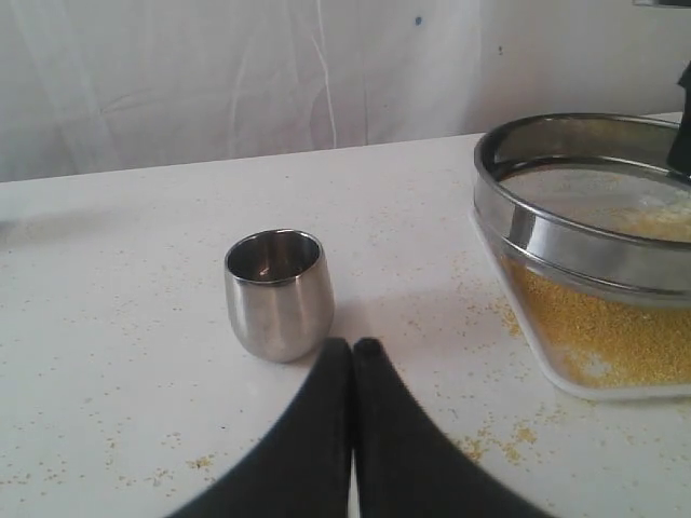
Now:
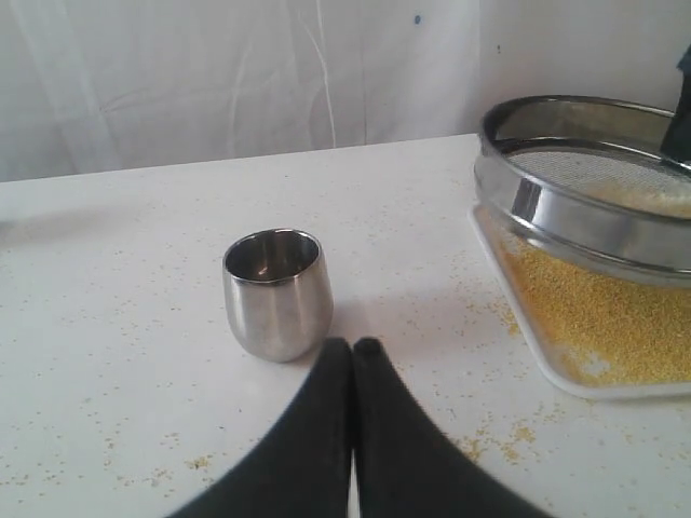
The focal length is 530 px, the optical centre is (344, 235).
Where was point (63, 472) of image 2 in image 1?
[64, 472]
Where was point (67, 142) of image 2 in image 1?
[68, 143]
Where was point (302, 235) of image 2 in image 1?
[303, 236]
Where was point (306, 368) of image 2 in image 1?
[306, 368]
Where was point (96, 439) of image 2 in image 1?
[98, 439]
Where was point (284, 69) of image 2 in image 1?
[285, 70]
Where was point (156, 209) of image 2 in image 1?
[157, 210]
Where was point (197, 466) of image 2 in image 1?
[198, 466]
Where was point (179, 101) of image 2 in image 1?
[180, 102]
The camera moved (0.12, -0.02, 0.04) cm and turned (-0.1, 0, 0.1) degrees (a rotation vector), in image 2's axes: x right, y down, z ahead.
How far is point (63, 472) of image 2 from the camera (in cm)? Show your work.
Match in image 1: (64, 472)
Lens distortion: small
Corrected for the turn = (64, 472) rotated by (0.1, 0, -0.1) degrees = (65, 471)
Parallax in x = 65 − 63 = 2 px, too small to triangulate
Estimated depth ≈ 31.0 cm
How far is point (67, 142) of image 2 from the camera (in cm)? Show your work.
Match in image 1: (68, 143)
Lens distortion: small
Corrected for the turn = (68, 143) rotated by (0.1, 0, -0.1) degrees = (68, 143)
Parallax in x = 68 − 67 = 1 px, too small to triangulate
Estimated depth ≈ 78.0 cm
